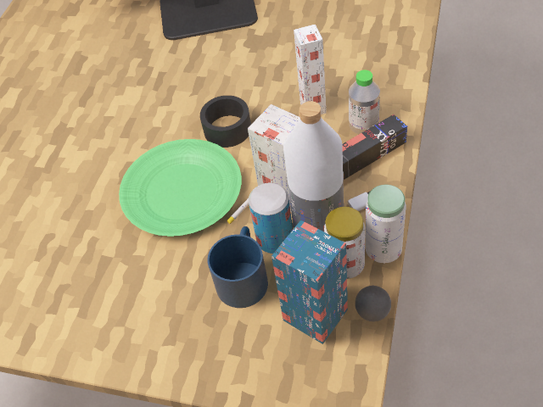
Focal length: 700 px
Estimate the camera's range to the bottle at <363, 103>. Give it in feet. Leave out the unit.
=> 4.3
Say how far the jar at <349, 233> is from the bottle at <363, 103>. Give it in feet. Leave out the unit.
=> 1.1
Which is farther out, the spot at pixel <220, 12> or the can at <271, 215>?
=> spot at pixel <220, 12>
